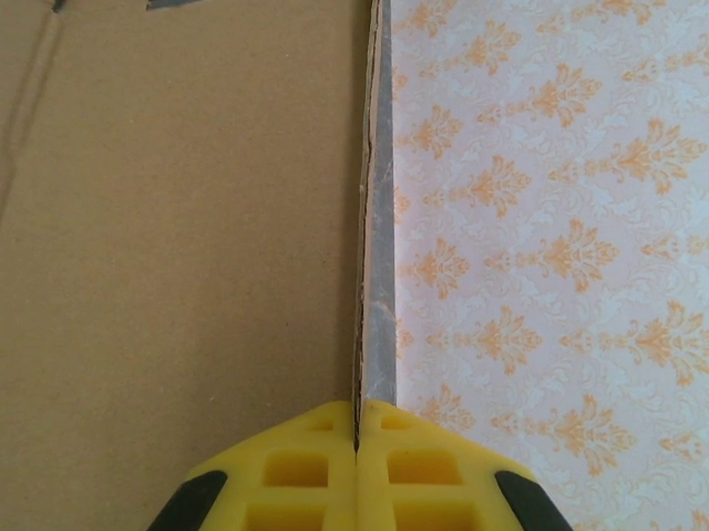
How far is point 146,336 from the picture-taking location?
0.497ft

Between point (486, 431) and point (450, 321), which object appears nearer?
point (486, 431)

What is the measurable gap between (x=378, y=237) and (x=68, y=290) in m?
0.28

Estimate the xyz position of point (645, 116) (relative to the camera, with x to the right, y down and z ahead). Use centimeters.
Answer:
(22.8, -11.6, 34.1)

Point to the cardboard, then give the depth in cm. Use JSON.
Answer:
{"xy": [177, 221], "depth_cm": 15.8}

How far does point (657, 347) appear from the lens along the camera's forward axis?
0.32 metres

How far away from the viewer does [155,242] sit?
6.22 inches

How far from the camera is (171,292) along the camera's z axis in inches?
6.02

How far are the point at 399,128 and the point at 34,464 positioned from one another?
0.42 meters

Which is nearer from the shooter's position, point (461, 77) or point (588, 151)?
point (588, 151)

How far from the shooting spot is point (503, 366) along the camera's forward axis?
38.1 centimetres

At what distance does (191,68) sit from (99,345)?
0.374 ft

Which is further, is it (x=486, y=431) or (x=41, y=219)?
(x=486, y=431)

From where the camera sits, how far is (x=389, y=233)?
1.393 feet

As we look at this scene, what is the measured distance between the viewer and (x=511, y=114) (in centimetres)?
40.6

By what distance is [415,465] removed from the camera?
0.237ft

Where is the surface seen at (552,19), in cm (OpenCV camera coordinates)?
(17.8, -22.3, 39.4)

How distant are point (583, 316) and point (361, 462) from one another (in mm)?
336
